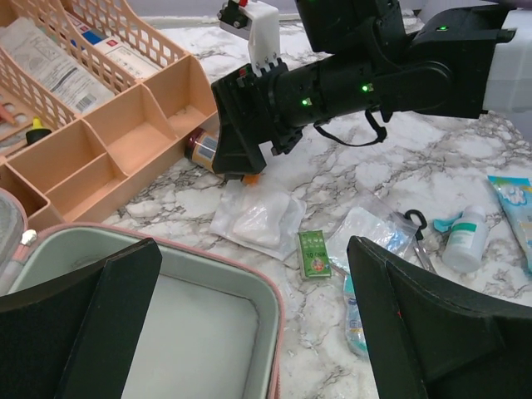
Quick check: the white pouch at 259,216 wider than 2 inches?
Yes
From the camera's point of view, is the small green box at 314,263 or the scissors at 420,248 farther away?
The scissors, by depth.
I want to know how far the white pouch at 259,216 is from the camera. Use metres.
Depth: 0.395 metres.
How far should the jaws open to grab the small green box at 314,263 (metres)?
Just about 0.034 metres.
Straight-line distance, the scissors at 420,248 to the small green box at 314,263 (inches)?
It's about 6.8 inches.
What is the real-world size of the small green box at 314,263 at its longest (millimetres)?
It measures roughly 57 millimetres.
